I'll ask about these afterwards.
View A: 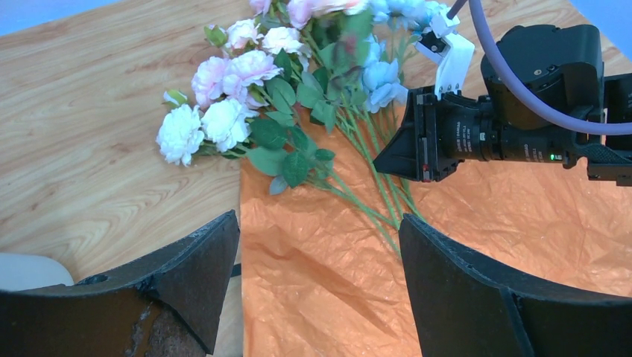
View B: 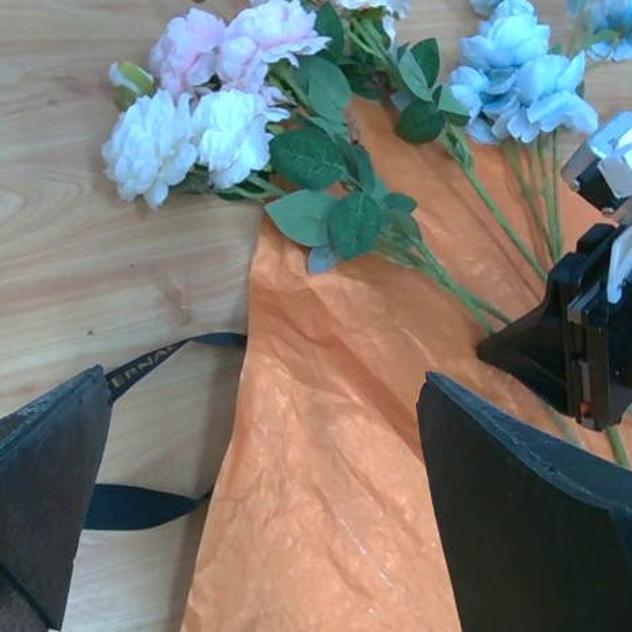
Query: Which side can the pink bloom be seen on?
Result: left
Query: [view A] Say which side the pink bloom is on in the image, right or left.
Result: left
